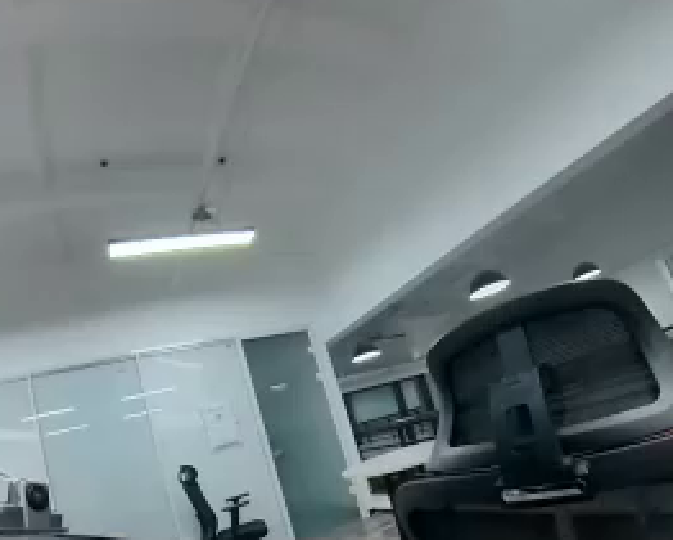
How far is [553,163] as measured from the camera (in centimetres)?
247.5

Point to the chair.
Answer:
(597, 487)

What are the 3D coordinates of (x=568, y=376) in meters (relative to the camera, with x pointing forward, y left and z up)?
(0.405, -0.266, -0.107)

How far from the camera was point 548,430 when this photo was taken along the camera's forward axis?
0.357 metres

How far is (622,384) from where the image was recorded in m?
0.378

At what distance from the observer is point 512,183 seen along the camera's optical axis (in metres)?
2.735

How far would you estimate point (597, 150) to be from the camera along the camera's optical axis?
2.271 m

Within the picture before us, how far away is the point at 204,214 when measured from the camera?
110.47 inches

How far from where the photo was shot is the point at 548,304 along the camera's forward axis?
16.84 inches

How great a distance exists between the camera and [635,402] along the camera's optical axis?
0.363 m
